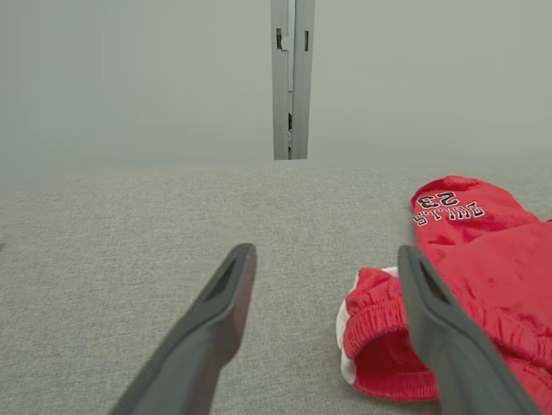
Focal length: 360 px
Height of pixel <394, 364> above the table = 20 mm.
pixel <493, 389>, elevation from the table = 132 mm.
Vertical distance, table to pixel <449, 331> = 130 mm.
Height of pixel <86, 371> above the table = 0 mm.
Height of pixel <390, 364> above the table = 20 mm.
